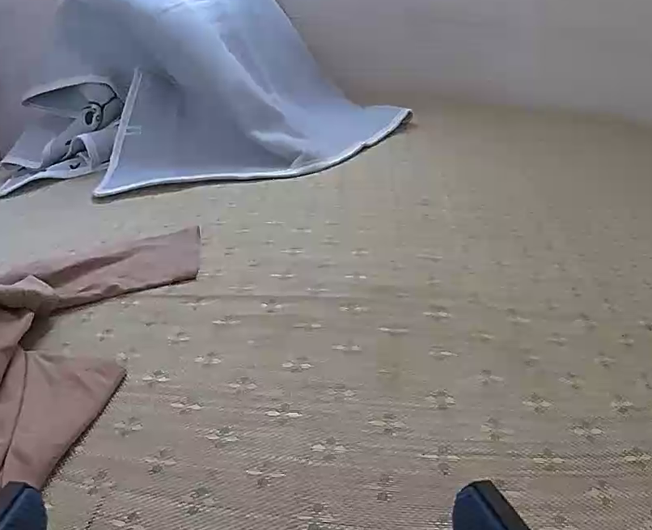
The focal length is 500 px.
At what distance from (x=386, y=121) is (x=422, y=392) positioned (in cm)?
67.5

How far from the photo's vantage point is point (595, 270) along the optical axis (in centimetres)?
44.6

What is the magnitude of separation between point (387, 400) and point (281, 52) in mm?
794

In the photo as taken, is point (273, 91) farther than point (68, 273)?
Yes

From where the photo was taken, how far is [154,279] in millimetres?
453

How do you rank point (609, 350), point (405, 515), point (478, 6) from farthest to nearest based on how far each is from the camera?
point (478, 6)
point (609, 350)
point (405, 515)

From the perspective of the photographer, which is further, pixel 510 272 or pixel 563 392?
pixel 510 272

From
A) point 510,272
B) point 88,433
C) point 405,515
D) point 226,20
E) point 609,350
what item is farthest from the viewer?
point 226,20

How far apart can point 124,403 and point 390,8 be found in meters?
1.05

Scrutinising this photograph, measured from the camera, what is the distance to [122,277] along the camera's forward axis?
457mm

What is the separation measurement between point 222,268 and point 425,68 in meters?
0.84

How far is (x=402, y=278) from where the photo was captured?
437 millimetres

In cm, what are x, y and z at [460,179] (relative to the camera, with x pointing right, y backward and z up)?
(18.6, -66.2, 12.0)

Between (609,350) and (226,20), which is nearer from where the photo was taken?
(609,350)

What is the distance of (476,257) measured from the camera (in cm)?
46.7

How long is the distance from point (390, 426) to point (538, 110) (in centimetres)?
105.4

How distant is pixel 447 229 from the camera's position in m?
0.52

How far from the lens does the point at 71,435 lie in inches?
10.69

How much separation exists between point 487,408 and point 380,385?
72mm

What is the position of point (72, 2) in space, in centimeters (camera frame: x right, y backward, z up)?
(-48.6, -82.3, 56.3)

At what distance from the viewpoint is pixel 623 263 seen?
0.46 m

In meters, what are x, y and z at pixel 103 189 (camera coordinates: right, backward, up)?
(-0.331, -0.696, 0.123)

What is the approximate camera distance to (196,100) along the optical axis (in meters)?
0.78
